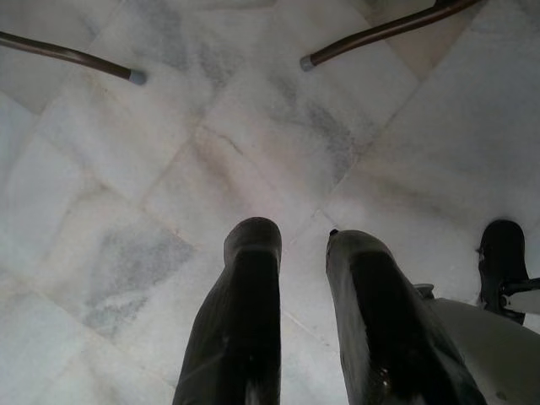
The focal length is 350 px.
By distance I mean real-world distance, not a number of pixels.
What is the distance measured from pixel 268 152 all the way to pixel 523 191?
0.457 metres

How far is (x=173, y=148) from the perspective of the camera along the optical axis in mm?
667

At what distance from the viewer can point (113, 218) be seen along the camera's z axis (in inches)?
26.79

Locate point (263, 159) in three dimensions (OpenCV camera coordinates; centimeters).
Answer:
(-1.6, -7.9, 65.3)

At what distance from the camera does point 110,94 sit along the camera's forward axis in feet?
2.223

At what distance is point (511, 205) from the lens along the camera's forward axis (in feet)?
2.005

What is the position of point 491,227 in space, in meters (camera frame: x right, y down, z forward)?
(0.387, 0.045, 0.611)

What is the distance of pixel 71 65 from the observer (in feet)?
2.249

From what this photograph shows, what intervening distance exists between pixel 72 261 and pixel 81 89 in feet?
1.118

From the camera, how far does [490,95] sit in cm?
61.9

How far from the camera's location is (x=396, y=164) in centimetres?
63.0

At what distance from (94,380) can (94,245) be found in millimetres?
271

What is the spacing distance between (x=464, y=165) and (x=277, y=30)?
422 millimetres

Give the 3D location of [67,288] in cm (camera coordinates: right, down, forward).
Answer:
(-40.7, 17.4, 69.4)

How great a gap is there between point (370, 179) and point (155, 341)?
1.694 feet

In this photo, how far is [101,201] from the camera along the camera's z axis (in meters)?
0.681

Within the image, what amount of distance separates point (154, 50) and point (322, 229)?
0.472 m

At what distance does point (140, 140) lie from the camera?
2.206 ft
